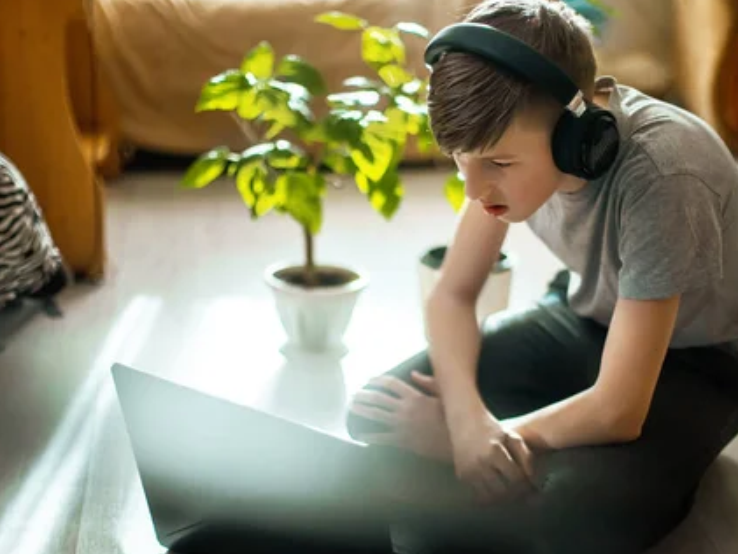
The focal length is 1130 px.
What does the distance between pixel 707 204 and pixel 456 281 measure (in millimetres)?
363

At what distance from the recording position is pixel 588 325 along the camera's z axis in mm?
1459

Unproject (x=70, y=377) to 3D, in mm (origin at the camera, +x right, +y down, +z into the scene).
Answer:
(-458, 155, 1753)

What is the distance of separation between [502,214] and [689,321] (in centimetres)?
31

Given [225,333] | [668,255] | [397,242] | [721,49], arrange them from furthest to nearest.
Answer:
1. [721,49]
2. [397,242]
3. [225,333]
4. [668,255]

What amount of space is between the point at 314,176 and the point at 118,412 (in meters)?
0.45

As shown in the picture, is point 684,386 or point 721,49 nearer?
point 684,386

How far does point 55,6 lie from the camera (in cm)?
194

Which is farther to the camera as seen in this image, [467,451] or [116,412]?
[116,412]

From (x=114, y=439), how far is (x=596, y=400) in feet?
2.35

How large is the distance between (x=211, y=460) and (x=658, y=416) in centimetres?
51

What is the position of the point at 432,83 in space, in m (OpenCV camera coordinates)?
(0.06, -0.19, 1.13)

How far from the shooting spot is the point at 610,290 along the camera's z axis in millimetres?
1346

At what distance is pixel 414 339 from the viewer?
1926 millimetres

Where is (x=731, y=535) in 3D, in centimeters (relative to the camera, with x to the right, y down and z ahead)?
(45, 32, 139)

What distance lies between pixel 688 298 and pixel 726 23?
1925mm

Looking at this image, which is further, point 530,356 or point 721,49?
point 721,49

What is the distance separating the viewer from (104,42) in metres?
2.72

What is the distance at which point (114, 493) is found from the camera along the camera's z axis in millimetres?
1451

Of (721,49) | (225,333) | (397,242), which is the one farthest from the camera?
(721,49)

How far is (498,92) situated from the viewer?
1071mm

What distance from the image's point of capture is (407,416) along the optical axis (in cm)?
132

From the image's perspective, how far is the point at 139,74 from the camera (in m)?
2.74
